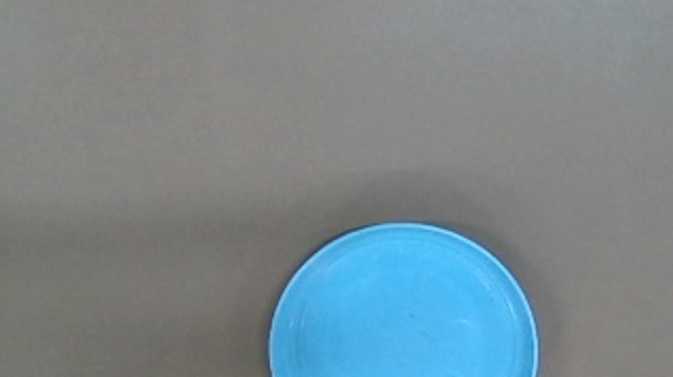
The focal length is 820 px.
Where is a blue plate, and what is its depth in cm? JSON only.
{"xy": [404, 333], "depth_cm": 62.0}
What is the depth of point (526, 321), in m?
0.60
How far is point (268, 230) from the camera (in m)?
0.61
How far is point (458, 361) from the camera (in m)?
0.62
